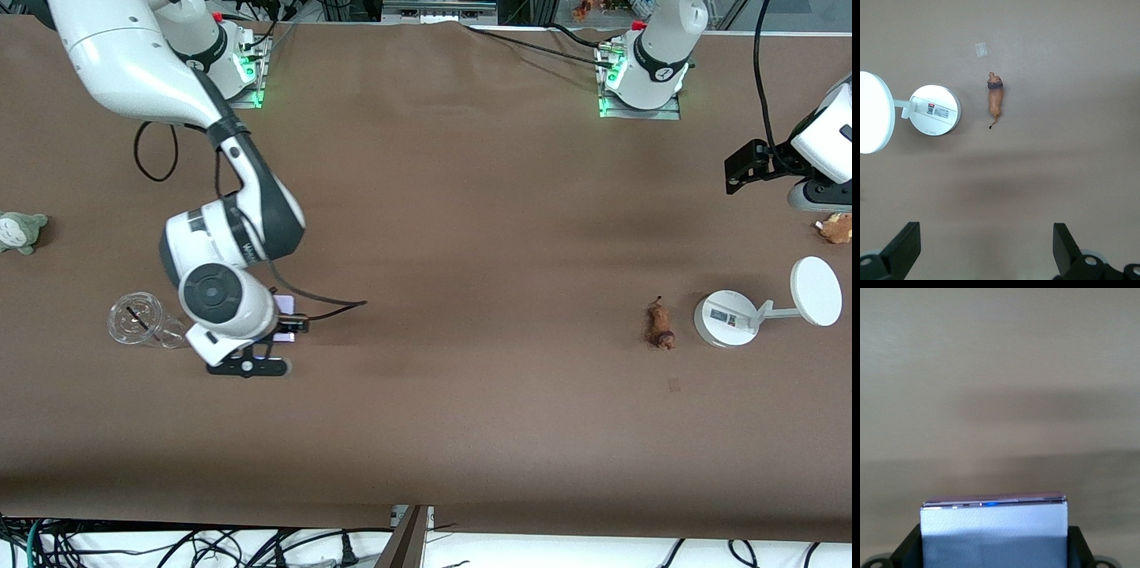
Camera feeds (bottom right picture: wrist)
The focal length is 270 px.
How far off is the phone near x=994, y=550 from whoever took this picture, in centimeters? 13.3 centimeters
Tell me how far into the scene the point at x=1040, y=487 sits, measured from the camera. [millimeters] 277 millimeters
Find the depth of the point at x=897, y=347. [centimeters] 24.4 centimeters
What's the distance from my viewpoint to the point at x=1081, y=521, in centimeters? 28.7 centimeters
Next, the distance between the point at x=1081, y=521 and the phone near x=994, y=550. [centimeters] 18.5 centimeters
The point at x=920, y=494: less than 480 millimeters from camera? yep
